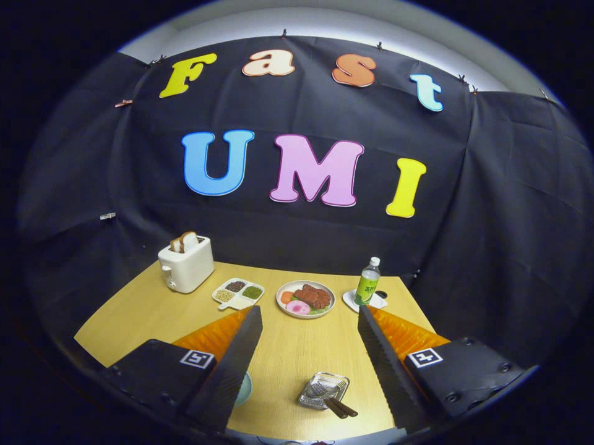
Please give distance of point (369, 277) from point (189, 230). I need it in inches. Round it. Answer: 30
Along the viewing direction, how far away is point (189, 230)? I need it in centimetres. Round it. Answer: 83
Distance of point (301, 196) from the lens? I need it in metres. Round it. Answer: 0.75
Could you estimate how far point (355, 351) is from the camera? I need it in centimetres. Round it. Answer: 41
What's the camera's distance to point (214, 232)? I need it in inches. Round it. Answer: 33
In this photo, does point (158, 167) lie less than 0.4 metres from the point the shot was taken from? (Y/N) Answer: N
